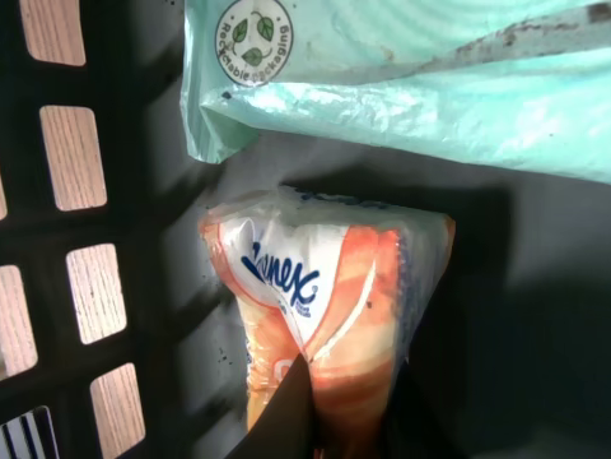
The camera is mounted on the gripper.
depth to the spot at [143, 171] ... 13 cm.
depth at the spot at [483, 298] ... 9 cm.
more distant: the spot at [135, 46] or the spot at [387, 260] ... The spot at [135, 46].
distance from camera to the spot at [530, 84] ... 6 cm.
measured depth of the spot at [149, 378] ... 13 cm.
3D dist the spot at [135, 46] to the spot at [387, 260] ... 9 cm.
